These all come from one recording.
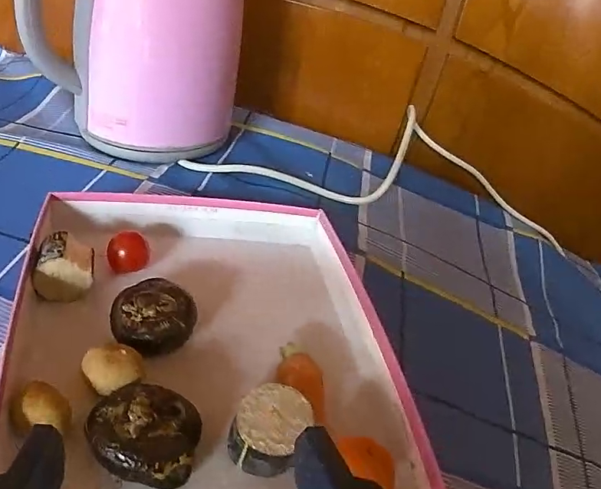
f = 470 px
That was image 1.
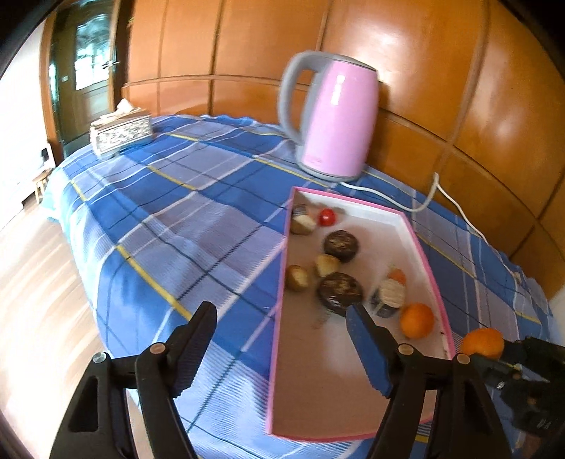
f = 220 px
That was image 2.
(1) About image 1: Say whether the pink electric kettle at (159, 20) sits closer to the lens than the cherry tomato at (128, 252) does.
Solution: Nope
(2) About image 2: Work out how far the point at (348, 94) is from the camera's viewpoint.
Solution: Roughly 11.1 inches.
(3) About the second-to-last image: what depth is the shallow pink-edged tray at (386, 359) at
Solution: I'd estimate 9.2 inches.
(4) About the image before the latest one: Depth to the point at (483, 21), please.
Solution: Roughly 17.6 inches.
